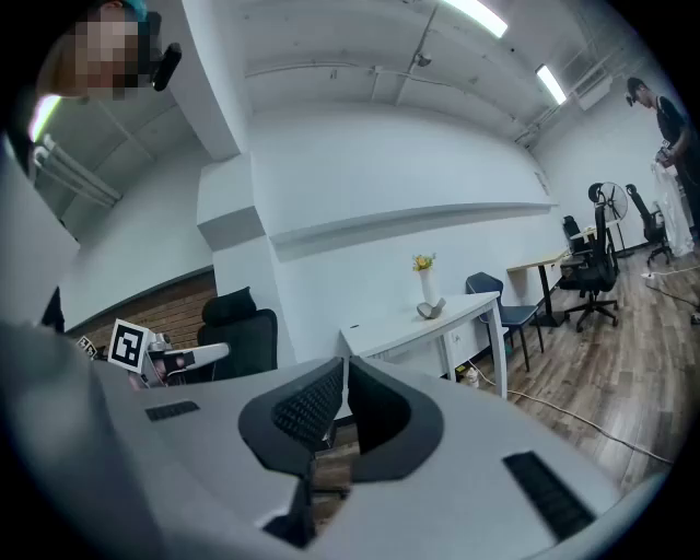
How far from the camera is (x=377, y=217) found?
1.295 m

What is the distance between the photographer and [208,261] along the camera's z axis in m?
1.003

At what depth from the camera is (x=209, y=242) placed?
3.081ft

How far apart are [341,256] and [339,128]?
1365 mm

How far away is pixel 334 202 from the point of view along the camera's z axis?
3.894 feet

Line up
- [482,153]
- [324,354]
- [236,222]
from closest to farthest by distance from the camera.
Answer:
[236,222] → [324,354] → [482,153]

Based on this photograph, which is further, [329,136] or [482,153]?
[482,153]

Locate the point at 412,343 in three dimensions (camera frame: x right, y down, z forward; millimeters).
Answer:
(260, 280, 641)

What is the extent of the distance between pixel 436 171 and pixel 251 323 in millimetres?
2061

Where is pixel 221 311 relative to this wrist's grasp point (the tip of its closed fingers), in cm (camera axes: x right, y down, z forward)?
(-74.7, 14.6, 70.5)

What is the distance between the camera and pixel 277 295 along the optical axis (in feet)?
3.248

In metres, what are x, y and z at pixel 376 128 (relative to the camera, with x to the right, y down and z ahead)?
(0.282, -1.617, 1.430)

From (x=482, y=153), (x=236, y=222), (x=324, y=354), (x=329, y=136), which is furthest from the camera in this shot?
(x=482, y=153)

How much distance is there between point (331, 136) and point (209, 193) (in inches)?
47.75

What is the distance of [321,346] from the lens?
114.7 cm

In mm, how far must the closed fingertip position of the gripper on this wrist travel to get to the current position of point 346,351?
1169

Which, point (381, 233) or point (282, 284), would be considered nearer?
point (282, 284)

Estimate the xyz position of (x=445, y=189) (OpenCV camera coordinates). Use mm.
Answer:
(933, -860, 1388)

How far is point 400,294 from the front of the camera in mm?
1304

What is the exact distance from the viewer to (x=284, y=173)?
117.9 centimetres

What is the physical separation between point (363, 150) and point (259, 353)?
5.903ft

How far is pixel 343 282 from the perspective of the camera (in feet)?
4.133

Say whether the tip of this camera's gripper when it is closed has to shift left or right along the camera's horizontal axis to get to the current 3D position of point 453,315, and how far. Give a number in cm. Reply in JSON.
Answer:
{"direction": "right", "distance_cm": 47.5}

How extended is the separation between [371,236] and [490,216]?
1.703m

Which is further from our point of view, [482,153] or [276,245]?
[482,153]

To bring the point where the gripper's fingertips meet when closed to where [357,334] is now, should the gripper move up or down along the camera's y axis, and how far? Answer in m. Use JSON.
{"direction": "down", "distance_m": 0.277}

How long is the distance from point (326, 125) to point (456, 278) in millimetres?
2023
